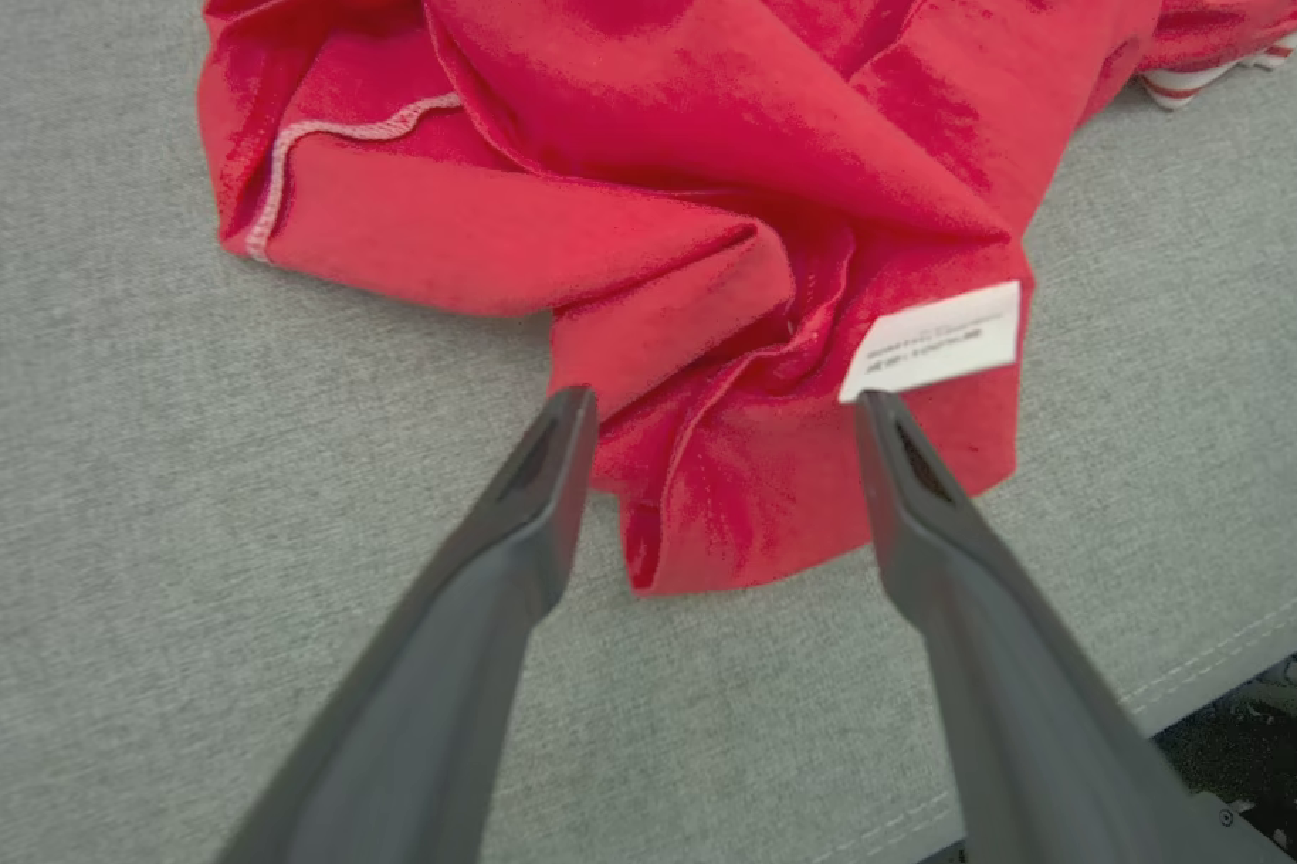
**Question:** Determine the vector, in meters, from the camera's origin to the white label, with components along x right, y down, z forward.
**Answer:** (0.044, -0.006, 0.130)

